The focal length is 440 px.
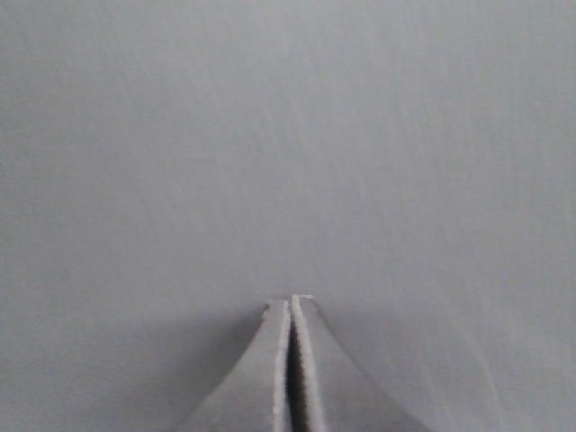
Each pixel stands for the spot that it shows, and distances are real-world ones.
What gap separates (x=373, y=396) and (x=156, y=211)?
6.5 centimetres

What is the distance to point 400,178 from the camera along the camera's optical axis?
107mm

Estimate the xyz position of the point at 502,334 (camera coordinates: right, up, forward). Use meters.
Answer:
(0.055, -0.033, 0.115)

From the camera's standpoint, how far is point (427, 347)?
0.12m

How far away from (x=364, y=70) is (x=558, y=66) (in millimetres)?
45

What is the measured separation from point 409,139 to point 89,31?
7.7cm

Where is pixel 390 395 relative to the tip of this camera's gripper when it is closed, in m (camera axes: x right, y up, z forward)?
(0.026, -0.019, 0.003)

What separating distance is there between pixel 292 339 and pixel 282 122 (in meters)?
0.05

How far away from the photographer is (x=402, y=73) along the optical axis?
0.10 meters

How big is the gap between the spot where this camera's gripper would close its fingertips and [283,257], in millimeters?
21

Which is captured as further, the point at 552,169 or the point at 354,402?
the point at 552,169

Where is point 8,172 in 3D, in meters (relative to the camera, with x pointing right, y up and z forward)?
(-0.067, 0.008, 0.105)

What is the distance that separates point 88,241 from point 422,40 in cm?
9.2

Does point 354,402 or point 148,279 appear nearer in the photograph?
point 354,402

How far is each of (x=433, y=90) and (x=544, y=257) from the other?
5.0 cm

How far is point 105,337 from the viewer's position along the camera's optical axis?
0.11m

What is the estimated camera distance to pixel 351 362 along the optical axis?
0.08 meters

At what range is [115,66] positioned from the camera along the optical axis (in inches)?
3.96

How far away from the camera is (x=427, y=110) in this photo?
0.10m

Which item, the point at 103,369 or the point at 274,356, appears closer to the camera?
the point at 274,356

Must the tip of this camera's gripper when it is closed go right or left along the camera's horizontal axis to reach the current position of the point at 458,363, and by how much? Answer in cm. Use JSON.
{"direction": "right", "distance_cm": 4.3}

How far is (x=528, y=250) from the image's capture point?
0.11 m

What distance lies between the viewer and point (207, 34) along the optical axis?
100mm

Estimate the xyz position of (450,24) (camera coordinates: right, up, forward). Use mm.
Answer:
(36, 41, 101)
